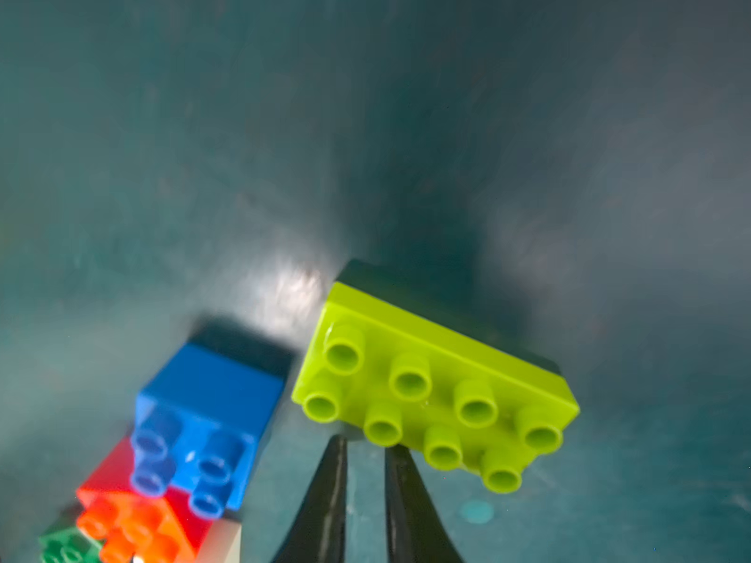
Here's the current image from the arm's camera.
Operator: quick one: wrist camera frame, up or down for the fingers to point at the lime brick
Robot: Up.
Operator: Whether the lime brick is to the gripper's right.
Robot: Yep.
